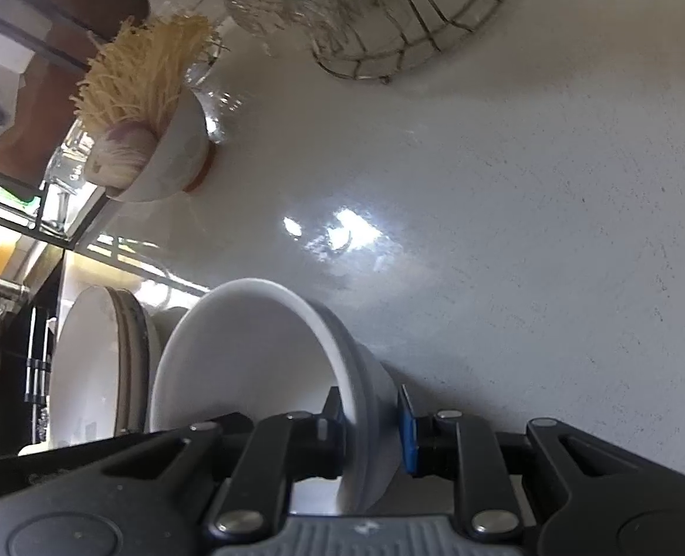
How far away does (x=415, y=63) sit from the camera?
0.823 feet

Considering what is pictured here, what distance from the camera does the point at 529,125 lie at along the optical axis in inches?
7.66

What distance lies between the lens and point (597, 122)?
0.566 ft

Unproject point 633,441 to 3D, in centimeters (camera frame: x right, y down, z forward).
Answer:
(11.0, 6.2, 13.0)

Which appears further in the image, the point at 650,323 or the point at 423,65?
the point at 423,65

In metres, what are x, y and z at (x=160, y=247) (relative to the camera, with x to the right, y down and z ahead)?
(-0.169, -0.029, 0.378)

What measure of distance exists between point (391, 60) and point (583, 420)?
0.241 m

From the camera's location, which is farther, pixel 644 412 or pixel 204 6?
pixel 204 6

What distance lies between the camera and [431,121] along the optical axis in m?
0.232

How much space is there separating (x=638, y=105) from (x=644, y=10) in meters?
0.075

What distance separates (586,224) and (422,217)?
0.272ft

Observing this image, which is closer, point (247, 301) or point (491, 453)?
point (491, 453)

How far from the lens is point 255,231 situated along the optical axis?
0.295m

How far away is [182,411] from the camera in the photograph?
175 millimetres

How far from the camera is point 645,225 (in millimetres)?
149

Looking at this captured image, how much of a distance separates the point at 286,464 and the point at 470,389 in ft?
0.403

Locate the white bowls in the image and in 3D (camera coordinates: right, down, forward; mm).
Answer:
[244, 352], at (-42, 32, 180)

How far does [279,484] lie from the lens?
0.066 meters
